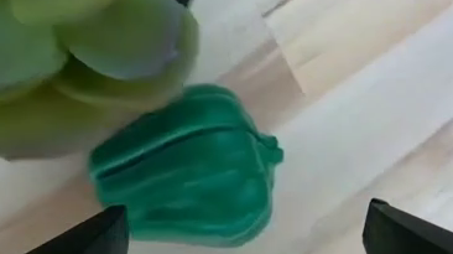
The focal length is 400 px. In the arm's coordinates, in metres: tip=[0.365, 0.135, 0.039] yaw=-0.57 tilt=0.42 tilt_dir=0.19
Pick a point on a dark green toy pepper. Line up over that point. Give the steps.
Dark green toy pepper: pixel (183, 167)
Spot straight below the gripper: (235, 216)
Error right in the image ≈ -0.015 m
Error up in the image ≈ 0.014 m
Image right, in the arm's axes = (cos(yaw), sin(yaw)) = (cos(-0.57), sin(-0.57)) = (0.842, -0.540)
Image up, in the arm's axes = (-sin(yaw), cos(yaw)) = (0.540, 0.842)
Move = error right * image right + error up * image up = -0.015 * (0.842, -0.540) + 0.014 * (0.540, 0.842) = (-0.005, 0.020) m
New position = tip + move = (0.365, 0.135) + (-0.005, 0.020) = (0.360, 0.155) m
Length of the move = sqrt((-0.005)^2 + 0.020^2) = 0.021 m
Lined up before the move (within 0.02 m)? 0.021 >= 0.02, so no
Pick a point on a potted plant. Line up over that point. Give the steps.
Potted plant: pixel (5, 25)
Spot straight below the gripper: (235, 216)
Error right in the image ≈ -0.053 m
Error up in the image ≈ 0.041 m
Image right, in the arm's axes = (cos(yaw), sin(yaw)) = (cos(-0.57), sin(-0.57)) = (0.842, -0.540)
Image up, in the arm's axes = (-sin(yaw), cos(yaw)) = (0.540, 0.842)
Move = error right * image right + error up * image up = -0.053 * (0.842, -0.540) + 0.041 * (0.540, 0.842) = (-0.022, 0.063) m
New position = tip + move = (0.365, 0.135) + (-0.022, 0.063) = (0.343, 0.198) m
Length of the move = sqrt((-0.022)^2 + 0.063^2) = 0.067 m
Lined up before the move (within 0.02 m)? 0.067 >= 0.02, so no
